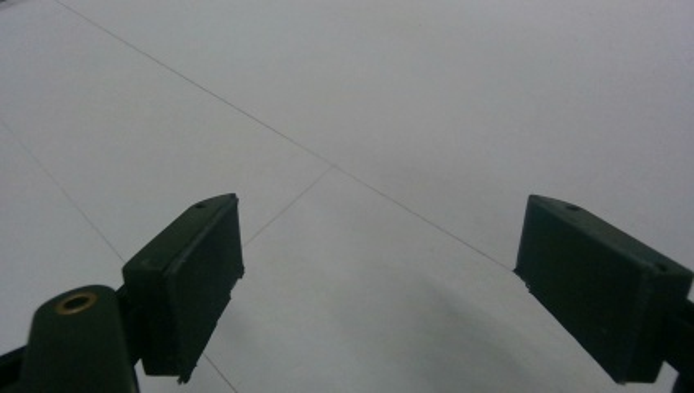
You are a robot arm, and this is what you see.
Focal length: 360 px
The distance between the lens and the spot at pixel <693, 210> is 14.6 centimetres.
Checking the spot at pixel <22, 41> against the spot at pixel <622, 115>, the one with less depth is the spot at pixel <622, 115>.
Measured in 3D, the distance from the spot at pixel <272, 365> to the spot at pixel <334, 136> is 11.1 centimetres.
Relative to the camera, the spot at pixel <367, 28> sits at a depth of 24.9 centimetres.
